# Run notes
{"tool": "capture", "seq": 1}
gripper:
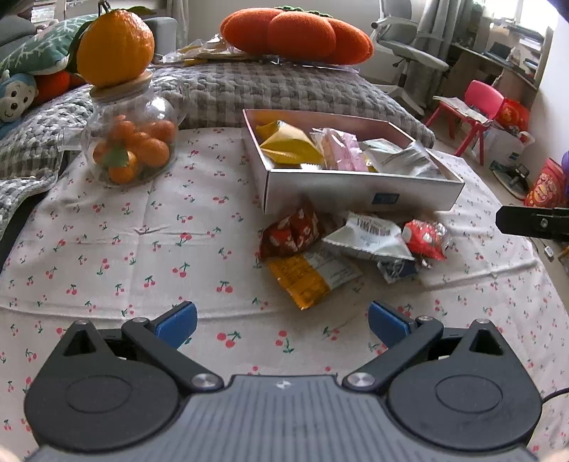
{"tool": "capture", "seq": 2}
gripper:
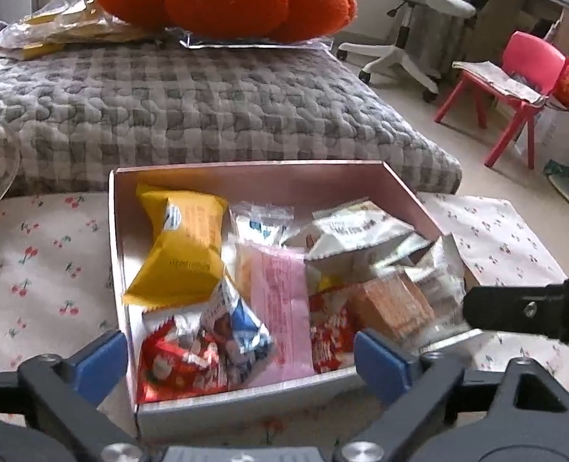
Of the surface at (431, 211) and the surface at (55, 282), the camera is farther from the surface at (431, 211).
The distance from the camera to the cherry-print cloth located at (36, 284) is 25.2 cm.
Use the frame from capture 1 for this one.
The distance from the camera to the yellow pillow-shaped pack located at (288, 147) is 27.1 cm.
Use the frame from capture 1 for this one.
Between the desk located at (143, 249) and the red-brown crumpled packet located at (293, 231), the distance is 14.5 cm.
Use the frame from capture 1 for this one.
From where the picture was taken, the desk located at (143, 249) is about 22.9 cm away.
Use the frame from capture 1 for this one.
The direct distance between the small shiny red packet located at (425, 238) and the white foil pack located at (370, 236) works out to 5.5 cm.
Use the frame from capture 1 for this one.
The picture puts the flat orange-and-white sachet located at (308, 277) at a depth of 21.3 cm.
